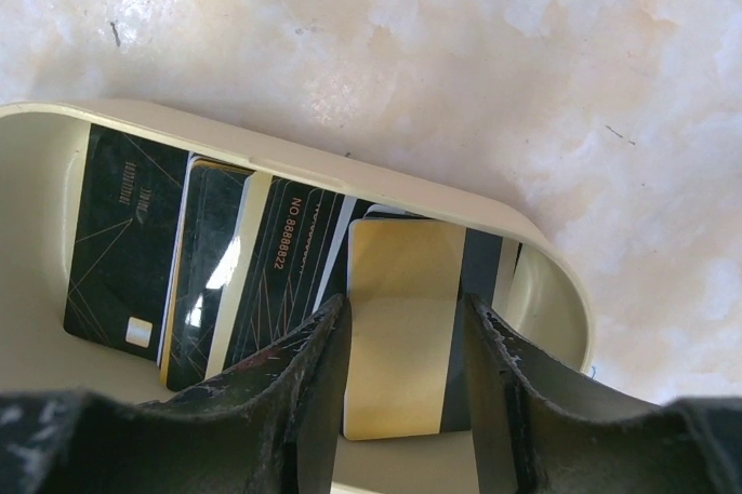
How far must the arm move sideways so the gripper is aligned with the tan tray at <25, 139>?
(A) right 11.7 centimetres (B) left 11.7 centimetres
(B) left 11.7 centimetres

how far do the fingers have to go forward to get to the gold-tan card at <403, 251>
1.0 centimetres

How far does the arm still need to advance before the fingertips are even with the tan tray at <25, 139>?
(A) 6.6 centimetres (B) 3.4 centimetres (C) 12.6 centimetres (D) 1.8 centimetres
(B) 3.4 centimetres

